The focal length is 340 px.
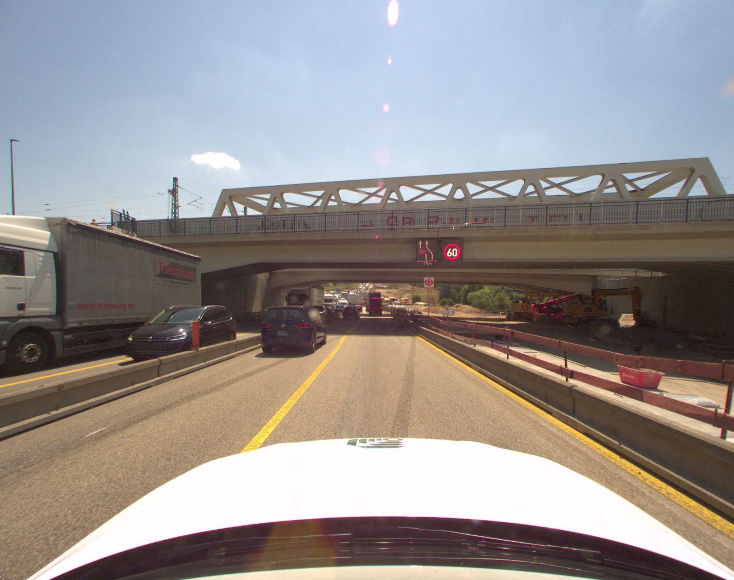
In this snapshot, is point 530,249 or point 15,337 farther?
point 530,249

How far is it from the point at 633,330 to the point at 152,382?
4270 centimetres

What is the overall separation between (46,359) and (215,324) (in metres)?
4.09

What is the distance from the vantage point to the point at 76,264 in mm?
9639

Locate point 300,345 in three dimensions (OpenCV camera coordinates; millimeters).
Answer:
(-2061, 1700, 10545)

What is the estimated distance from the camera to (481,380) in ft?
23.5

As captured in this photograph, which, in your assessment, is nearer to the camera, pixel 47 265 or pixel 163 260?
pixel 47 265

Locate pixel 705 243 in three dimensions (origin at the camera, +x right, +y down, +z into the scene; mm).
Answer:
(19281, -2604, 19502)

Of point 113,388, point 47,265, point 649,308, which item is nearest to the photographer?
point 113,388

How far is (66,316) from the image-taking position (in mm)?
9222

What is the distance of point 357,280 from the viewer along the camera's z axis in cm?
5540

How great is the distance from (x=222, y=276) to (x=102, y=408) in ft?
97.0

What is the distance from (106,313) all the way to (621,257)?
25374mm

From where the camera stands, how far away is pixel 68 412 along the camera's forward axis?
191 inches

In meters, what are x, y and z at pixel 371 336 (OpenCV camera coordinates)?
(0.26, 2.49, 18.57)

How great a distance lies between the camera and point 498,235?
68.4 ft

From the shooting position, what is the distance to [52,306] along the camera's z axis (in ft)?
28.8

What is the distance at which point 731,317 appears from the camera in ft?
94.1

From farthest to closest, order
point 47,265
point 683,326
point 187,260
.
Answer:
point 683,326, point 187,260, point 47,265

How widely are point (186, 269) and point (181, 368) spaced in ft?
28.8

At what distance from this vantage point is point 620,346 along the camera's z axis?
2413 centimetres

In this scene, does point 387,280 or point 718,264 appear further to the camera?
point 387,280

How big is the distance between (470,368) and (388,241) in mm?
15662
